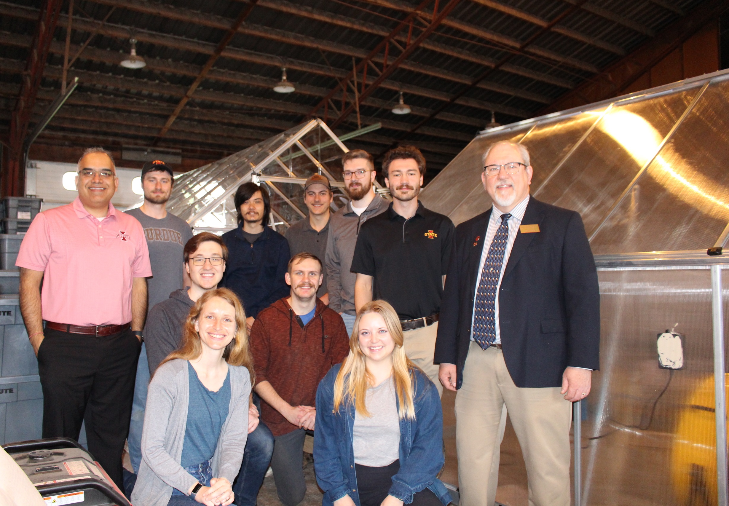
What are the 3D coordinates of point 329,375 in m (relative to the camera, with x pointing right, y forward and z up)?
(-0.17, 2.64, -0.61)

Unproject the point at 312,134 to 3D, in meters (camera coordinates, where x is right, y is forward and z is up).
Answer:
(-0.72, 7.27, 1.63)

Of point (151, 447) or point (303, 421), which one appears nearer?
point (151, 447)

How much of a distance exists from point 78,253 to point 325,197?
1.91 meters

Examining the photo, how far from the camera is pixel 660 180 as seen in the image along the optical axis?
11.1 feet

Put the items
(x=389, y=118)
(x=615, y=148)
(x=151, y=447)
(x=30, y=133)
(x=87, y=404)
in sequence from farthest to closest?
(x=389, y=118), (x=30, y=133), (x=615, y=148), (x=87, y=404), (x=151, y=447)

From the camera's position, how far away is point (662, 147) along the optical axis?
3635mm

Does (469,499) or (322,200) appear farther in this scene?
(322,200)

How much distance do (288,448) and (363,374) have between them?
3.71ft

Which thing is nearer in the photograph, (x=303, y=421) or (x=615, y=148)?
(x=303, y=421)

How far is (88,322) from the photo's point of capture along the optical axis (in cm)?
294

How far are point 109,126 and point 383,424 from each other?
546 inches

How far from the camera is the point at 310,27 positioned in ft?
36.8

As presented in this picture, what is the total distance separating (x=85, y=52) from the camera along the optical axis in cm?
1048

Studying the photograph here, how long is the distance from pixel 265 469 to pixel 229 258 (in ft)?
5.11

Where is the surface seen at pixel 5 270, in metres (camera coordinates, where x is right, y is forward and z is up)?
(-2.47, 3.66, -0.12)

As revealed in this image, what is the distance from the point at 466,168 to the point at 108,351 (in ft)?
11.9

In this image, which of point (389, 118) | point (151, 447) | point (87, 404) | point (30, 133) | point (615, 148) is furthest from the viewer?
point (389, 118)

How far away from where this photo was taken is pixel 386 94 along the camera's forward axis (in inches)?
561

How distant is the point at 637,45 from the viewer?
1403 cm

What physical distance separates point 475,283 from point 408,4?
9.74 meters

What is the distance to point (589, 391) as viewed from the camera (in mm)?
2547

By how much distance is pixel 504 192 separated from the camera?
2662 mm
